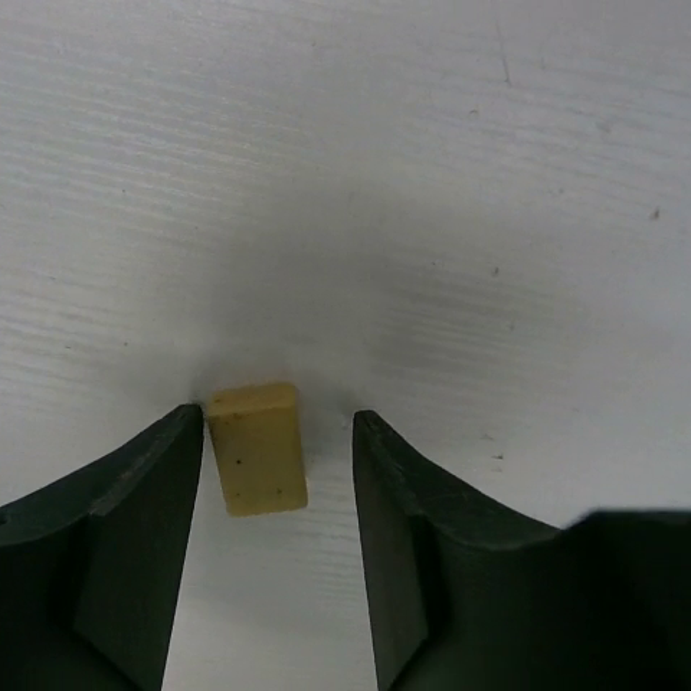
Can you tell how far the small whitish eraser at pixel (251, 418) is from the camera (centimeters)?
Approx. 13.9 cm.
Set the gripper width for the small whitish eraser at pixel (251, 418): how wide is it (centimeters)?
Approx. 2.1 cm.
Looking at this picture, how long is the small whitish eraser at pixel (251, 418) (centimeters)?
Approx. 3.5 cm.
